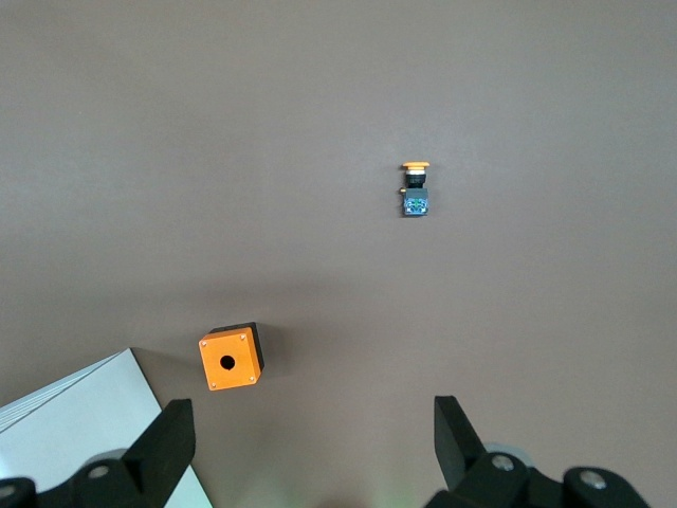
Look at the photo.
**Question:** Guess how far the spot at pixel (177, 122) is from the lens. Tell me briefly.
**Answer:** Around 613 millimeters.

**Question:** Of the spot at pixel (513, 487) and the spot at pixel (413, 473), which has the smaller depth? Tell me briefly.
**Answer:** The nearer one is the spot at pixel (513, 487).

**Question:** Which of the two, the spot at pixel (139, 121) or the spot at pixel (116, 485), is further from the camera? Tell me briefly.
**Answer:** The spot at pixel (139, 121) is deeper.

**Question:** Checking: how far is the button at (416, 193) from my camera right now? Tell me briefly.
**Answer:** Maybe 592 millimeters.

